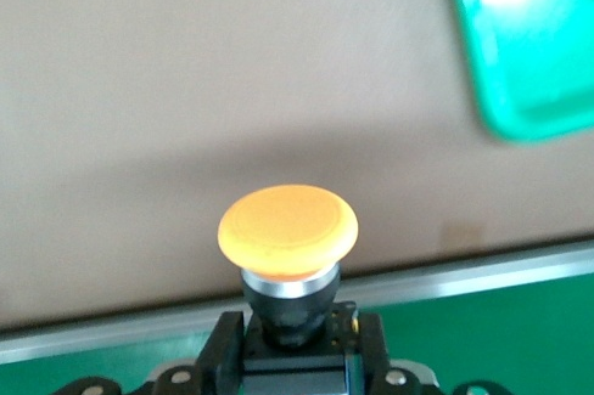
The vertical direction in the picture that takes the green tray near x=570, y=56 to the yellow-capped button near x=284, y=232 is down.
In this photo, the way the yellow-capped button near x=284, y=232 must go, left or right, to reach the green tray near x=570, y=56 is right.
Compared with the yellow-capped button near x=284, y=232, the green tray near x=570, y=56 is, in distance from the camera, farther.
